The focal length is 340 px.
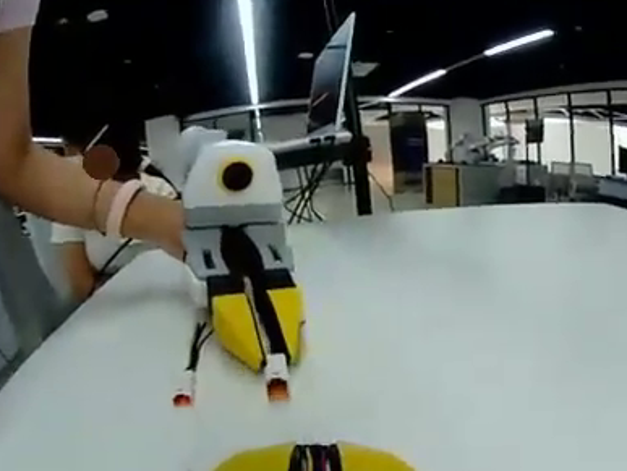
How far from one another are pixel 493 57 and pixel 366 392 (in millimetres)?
5828

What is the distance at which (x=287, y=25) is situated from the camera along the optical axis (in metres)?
3.614

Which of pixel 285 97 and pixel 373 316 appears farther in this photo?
pixel 285 97

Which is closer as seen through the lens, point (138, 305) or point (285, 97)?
point (138, 305)

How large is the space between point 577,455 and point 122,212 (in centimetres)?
37.4

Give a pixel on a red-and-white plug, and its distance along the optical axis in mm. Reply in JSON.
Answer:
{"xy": [183, 390], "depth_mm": 159}

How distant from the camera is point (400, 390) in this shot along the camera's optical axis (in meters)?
0.151

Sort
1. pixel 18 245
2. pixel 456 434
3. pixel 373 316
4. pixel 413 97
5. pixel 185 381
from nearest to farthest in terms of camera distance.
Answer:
pixel 456 434 < pixel 185 381 < pixel 373 316 < pixel 18 245 < pixel 413 97

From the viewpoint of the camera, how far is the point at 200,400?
156 mm

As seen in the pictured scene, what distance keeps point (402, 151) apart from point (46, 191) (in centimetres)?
571.9

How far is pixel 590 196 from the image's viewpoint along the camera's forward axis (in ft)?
11.433

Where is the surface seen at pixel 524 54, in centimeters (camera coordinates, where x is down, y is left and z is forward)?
(-293.4, -313.9, 397.8)

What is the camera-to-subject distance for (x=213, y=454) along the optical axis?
118mm

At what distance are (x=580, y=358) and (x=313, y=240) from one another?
39.0 cm

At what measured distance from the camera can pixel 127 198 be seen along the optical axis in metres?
0.298

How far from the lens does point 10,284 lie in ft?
0.761

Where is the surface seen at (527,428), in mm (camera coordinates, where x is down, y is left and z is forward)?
(78, -95, 110)

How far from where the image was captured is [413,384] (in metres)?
0.155
